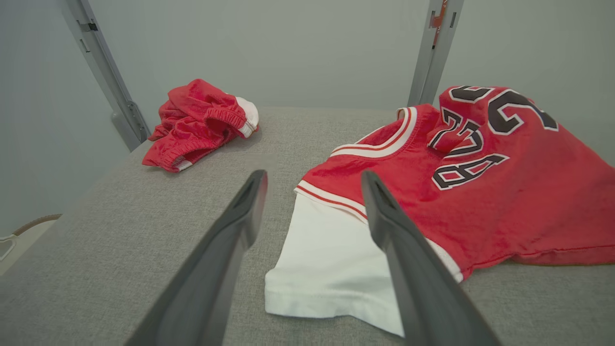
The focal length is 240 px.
The point at (516, 183) lies at roughly nineteen centimetres from the camera.
In camera coordinates, the point at (121, 302) has a depth of eighteen centimetres.
Out of the point at (388, 143) and the point at (114, 270), closest to the camera is the point at (114, 270).
The estimated depth of the point at (181, 202) from the camera is twenty-six centimetres.
The estimated depth of the point at (282, 327) from the camera is sixteen centimetres.
From where the picture was taken, the point at (513, 125) is about twenty centimetres away.
Going straight from the point at (121, 302) to the point at (516, 183) covers thirty-three centimetres.
